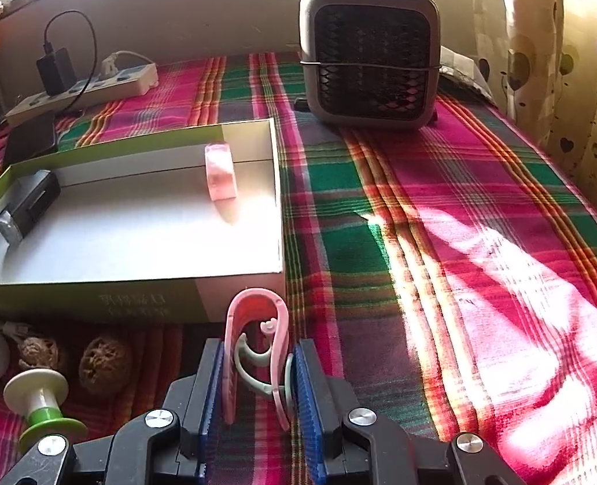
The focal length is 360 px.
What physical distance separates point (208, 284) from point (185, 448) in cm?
8.5

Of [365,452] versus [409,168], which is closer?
[365,452]

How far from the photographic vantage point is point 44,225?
227 mm

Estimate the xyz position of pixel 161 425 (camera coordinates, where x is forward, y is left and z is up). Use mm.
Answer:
(71, 31, -43)

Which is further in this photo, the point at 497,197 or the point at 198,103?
the point at 198,103

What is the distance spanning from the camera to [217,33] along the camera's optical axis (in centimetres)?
51.9

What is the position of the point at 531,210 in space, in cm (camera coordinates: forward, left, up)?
(23.5, -18.4, 2.7)

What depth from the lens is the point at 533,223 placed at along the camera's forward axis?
225mm

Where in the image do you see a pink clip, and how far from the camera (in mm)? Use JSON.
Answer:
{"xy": [255, 335], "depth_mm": 124}

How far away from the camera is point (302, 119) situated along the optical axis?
32.6cm

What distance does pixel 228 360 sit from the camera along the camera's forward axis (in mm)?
110

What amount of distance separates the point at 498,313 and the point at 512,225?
82mm

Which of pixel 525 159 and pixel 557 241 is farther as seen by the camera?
pixel 525 159

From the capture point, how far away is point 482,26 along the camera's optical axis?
0.407m

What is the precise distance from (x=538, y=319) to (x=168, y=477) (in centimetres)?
19.7

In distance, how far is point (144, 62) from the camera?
0.501 metres

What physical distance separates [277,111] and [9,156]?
1.053 ft

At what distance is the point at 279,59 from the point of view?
49.3cm
